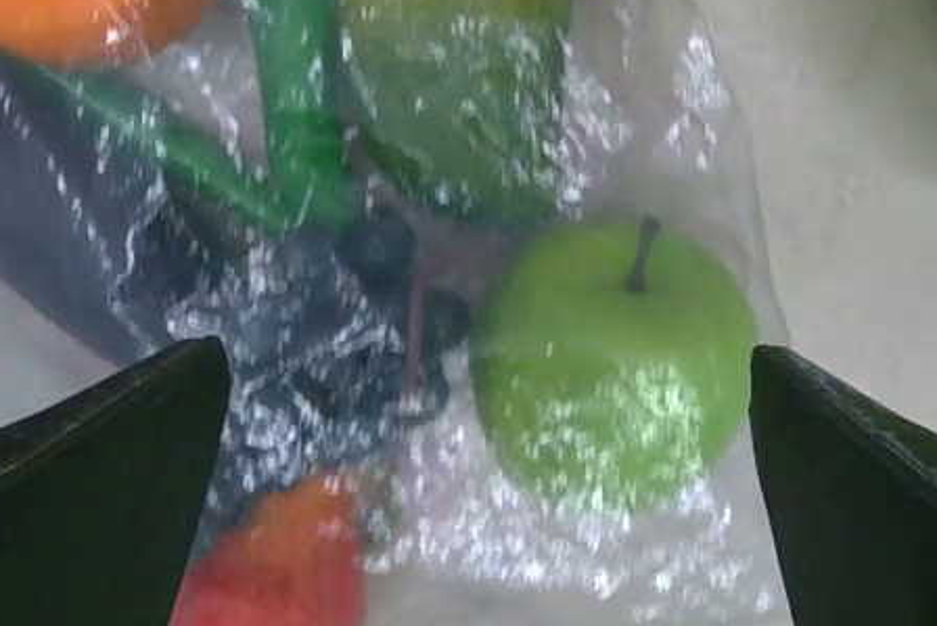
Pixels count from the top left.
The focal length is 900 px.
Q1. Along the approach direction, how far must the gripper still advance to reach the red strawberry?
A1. The red strawberry is 0.005 metres ahead.

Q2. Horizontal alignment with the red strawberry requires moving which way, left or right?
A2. Left, as far as I can tell.

